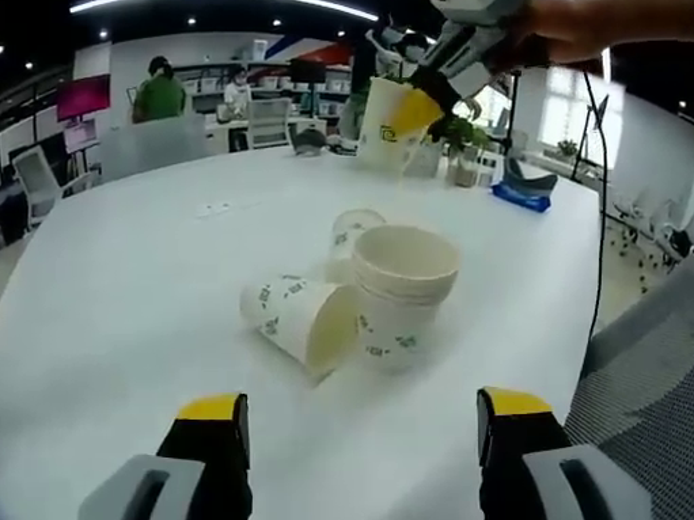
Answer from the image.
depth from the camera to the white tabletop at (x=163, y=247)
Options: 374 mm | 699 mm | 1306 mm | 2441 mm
374 mm

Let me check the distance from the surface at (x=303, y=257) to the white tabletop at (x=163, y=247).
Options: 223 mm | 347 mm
223 mm

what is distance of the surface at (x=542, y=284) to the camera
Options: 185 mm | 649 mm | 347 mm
347 mm

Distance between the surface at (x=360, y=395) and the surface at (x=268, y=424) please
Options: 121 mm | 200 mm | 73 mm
73 mm

